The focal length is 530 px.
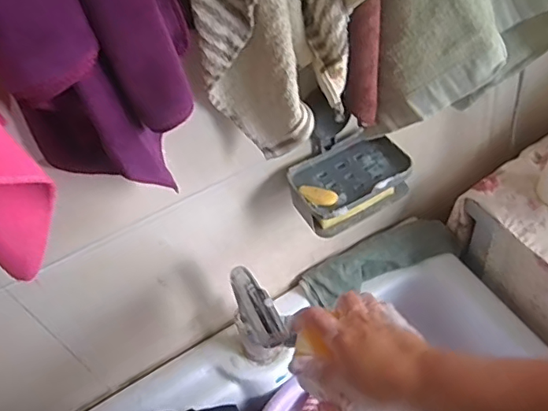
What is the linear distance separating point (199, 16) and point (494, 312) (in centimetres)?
59.4

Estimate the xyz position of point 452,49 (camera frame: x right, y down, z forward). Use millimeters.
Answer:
(163, -140, 475)

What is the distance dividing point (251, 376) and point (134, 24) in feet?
1.742

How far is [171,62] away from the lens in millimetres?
387

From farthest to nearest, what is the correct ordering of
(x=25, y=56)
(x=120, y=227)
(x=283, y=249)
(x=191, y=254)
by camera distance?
(x=283, y=249)
(x=191, y=254)
(x=120, y=227)
(x=25, y=56)

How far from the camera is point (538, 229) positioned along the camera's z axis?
70.3 centimetres

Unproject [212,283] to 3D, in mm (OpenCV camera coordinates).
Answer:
(-78, 105, 719)

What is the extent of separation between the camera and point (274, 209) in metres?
0.713

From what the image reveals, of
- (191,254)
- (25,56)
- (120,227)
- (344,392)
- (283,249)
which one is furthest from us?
(283,249)

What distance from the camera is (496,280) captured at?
0.789m

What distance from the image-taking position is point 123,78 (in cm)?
38.9

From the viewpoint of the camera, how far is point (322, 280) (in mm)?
804

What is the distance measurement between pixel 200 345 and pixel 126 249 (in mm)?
238

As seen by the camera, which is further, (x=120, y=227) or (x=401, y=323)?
(x=120, y=227)

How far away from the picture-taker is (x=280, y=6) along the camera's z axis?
1.394ft

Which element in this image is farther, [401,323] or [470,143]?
[470,143]

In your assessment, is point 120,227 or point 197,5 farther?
point 120,227

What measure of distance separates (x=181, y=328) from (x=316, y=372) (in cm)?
35.3

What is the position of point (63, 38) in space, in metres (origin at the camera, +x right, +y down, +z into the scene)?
(-0.124, -0.100, 0.349)

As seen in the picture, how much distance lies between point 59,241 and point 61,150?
12.3 centimetres

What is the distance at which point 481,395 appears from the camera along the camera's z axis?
35.2 centimetres

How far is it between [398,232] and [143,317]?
40.2cm

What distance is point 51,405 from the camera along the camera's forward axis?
708 millimetres
